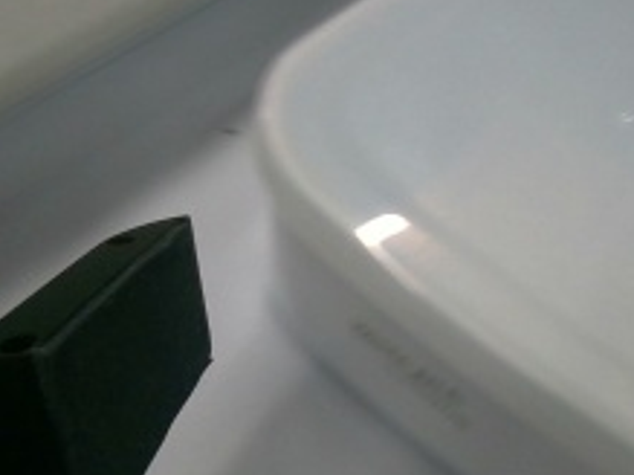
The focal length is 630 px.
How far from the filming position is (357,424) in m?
0.146

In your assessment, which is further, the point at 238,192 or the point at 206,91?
the point at 206,91

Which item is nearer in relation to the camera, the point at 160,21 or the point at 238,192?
the point at 238,192

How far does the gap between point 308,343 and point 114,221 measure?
0.196ft

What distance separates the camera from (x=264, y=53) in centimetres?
21.4

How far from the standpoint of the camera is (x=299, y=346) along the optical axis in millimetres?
157

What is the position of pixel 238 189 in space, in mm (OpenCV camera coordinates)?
(-21, -13, 182)

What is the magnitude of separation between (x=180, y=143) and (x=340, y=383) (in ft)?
0.277

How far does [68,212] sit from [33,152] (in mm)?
23

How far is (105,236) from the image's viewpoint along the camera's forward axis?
0.170 metres

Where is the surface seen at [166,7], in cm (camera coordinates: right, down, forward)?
(-4.5, -7.0, 20.6)

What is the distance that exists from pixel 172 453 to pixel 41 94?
10.7cm

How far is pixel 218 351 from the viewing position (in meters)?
0.155

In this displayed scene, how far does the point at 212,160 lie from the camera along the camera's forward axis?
0.187m

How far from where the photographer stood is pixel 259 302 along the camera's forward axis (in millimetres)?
163

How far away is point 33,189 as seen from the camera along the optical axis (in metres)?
0.176

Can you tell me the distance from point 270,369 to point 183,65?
4.12 inches

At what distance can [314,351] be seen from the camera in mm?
156

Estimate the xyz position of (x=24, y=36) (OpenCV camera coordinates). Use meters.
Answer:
(-0.076, -0.053, 0.185)

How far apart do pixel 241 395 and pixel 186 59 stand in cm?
11.2
